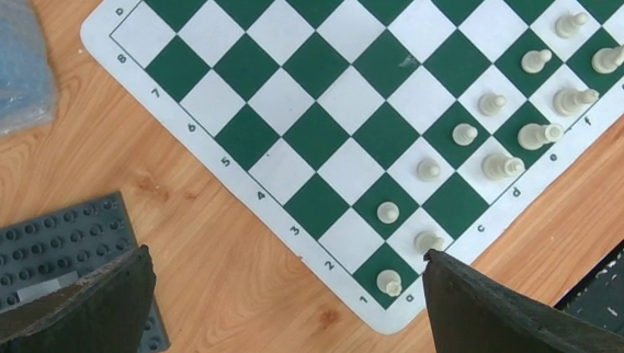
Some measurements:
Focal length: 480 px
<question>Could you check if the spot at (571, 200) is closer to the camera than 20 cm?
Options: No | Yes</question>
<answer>No</answer>
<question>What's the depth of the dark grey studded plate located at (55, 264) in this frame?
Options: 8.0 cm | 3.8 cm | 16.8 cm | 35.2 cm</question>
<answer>35.2 cm</answer>
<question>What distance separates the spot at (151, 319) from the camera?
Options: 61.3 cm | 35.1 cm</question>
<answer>35.1 cm</answer>
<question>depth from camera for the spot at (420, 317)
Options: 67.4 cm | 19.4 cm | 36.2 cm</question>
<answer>36.2 cm</answer>
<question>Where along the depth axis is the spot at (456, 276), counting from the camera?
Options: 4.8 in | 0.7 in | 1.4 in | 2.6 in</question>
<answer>4.8 in</answer>
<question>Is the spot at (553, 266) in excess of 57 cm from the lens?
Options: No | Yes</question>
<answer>No</answer>
